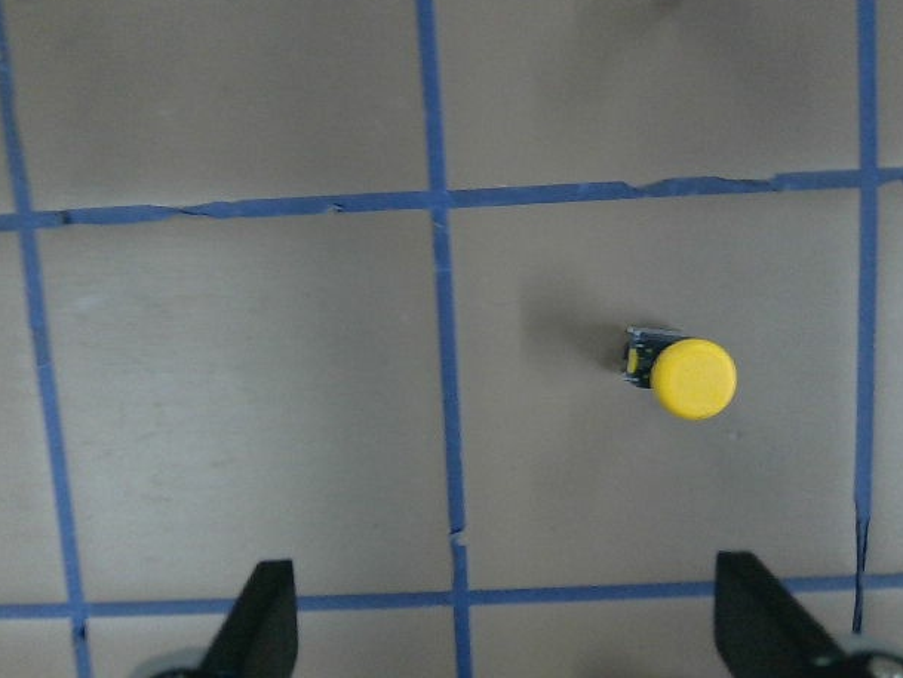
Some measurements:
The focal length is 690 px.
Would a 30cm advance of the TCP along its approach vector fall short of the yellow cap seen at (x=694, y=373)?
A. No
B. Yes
A
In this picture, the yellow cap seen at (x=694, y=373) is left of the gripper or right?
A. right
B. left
A
